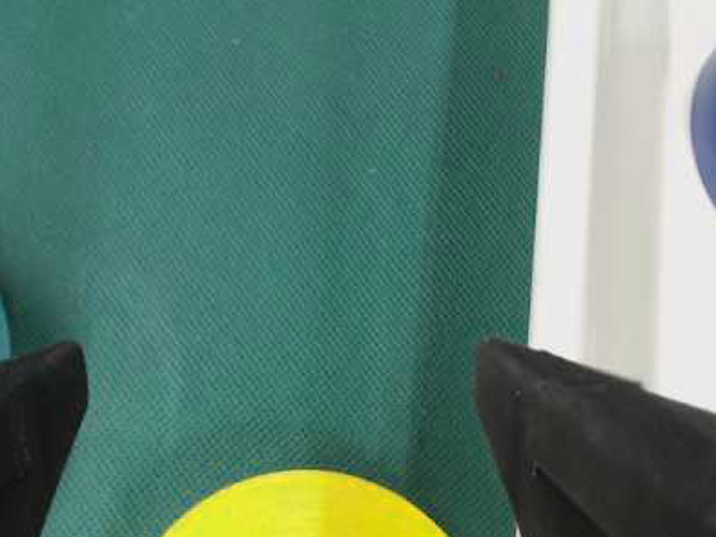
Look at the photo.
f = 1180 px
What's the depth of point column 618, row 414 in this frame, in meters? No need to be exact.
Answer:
The depth is 0.12 m.
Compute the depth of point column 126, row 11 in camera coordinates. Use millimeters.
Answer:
Roughly 271 mm from the viewpoint.
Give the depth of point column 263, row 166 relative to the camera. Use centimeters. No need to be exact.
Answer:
The depth is 27 cm.
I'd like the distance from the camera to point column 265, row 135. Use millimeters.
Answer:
The depth is 268 mm.
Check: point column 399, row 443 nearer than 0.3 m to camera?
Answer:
Yes.
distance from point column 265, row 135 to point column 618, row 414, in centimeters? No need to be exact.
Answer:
About 16 cm.
